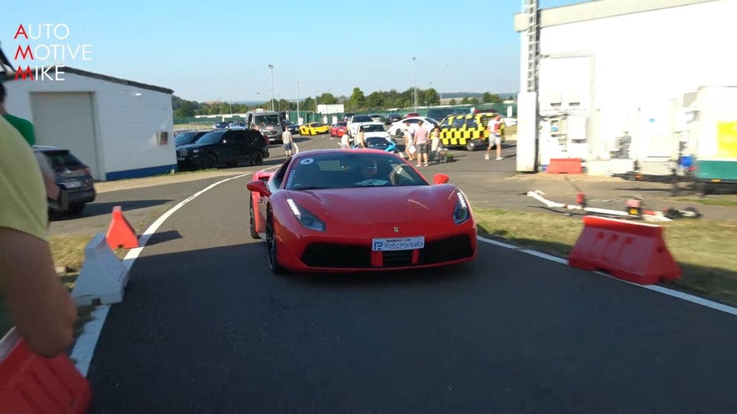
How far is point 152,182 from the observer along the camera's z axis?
23.5 metres

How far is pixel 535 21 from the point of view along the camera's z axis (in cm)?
2006

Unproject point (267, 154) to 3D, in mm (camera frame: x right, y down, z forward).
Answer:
(-4846, -2533, 32000)

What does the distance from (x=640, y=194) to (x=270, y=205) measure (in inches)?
395

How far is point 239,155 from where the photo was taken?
1172 inches

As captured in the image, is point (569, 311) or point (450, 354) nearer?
point (450, 354)

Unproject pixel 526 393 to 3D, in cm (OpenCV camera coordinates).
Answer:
(87, 103, 368)

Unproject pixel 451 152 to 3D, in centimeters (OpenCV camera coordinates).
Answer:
(392, -258, 3145)

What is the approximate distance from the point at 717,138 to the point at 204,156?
21.2 meters

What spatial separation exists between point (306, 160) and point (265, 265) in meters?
1.35

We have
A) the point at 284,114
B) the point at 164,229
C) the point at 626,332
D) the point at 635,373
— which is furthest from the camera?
the point at 284,114

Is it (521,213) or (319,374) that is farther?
(521,213)

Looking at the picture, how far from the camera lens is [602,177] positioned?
18.0 m

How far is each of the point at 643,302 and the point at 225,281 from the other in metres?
3.84

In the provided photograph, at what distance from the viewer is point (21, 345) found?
276cm

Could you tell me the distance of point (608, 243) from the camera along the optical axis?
662 centimetres

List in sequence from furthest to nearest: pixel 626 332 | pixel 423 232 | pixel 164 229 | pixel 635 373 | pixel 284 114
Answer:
pixel 284 114, pixel 164 229, pixel 423 232, pixel 626 332, pixel 635 373

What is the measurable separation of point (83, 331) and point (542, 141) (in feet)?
56.6

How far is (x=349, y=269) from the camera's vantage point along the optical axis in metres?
6.13

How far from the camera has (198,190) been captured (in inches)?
739

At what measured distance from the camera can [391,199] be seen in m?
6.58

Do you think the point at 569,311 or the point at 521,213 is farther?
the point at 521,213

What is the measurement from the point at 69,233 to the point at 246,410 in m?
8.68
